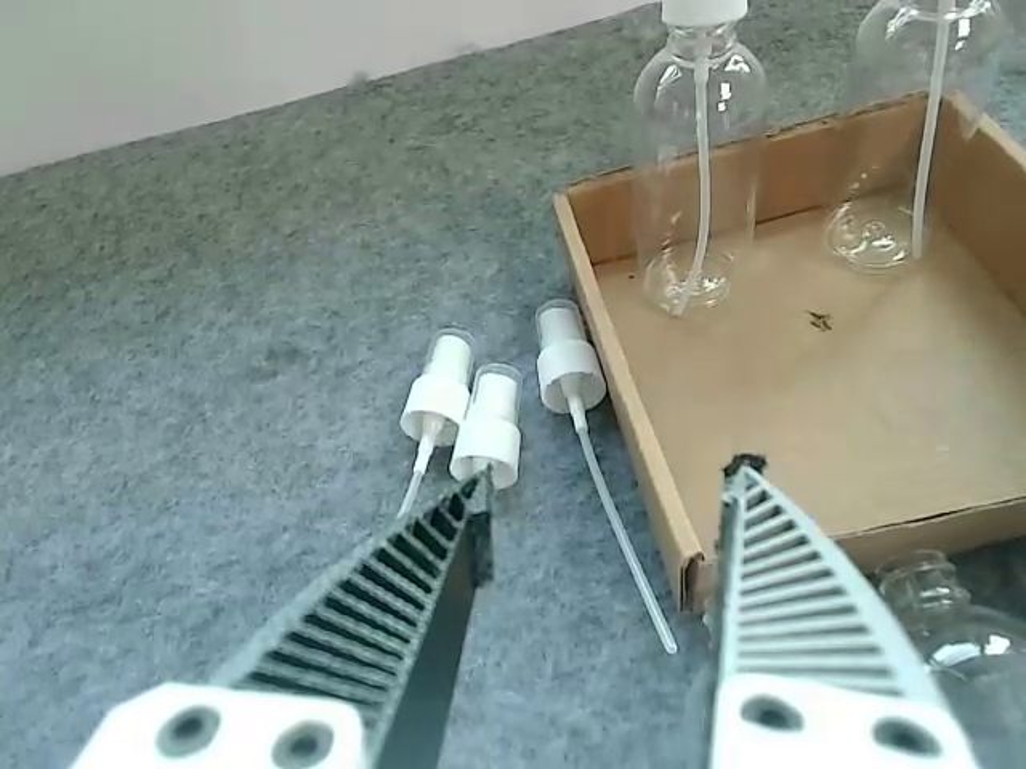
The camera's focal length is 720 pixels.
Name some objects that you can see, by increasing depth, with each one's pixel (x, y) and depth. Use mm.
1. clear plastic bottle: [977, 654], 171 mm
2. white spray pump: [941, 39], 211 mm
3. clear plastic bottle: [929, 50], 214 mm
4. clear plastic bottle: [701, 101], 214 mm
5. white spray pump: [489, 436], 240 mm
6. brown cardboard box: [890, 409], 240 mm
7. white spray pump: [571, 382], 248 mm
8. white spray pump: [436, 404], 252 mm

